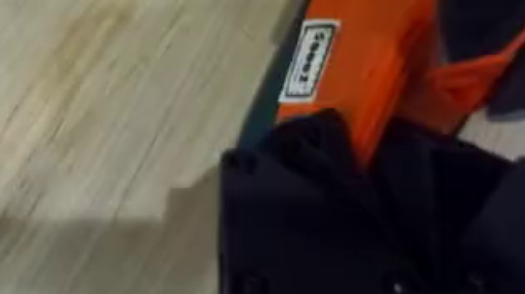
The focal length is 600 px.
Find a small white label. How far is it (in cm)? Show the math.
Position in the image: (321, 27)
Edges: (297, 101), (322, 20)
Span in the image = √((322 − 297)² + (101 − 20)²) = 85 px
True span ≈ 2.9 cm
Distance = focal length × true span ÷ span in the image = 600 × 2.9 ÷ 85 = 20.5 cm
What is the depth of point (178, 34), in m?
0.286
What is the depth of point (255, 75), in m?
0.284
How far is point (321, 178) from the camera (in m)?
0.155
